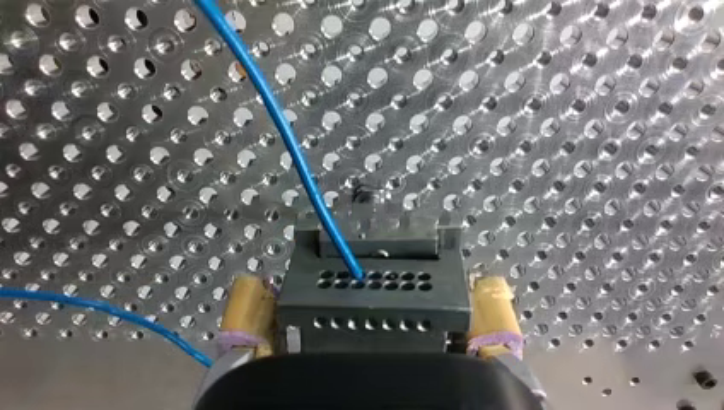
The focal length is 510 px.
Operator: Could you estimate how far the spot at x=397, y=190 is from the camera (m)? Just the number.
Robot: 0.249
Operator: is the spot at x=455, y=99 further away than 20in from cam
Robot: No.
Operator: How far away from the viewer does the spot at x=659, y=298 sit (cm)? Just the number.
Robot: 28.3
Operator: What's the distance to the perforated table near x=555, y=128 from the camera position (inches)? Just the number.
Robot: 9.2
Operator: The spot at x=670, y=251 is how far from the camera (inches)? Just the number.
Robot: 10.6
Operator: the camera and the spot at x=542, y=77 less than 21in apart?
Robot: Yes.
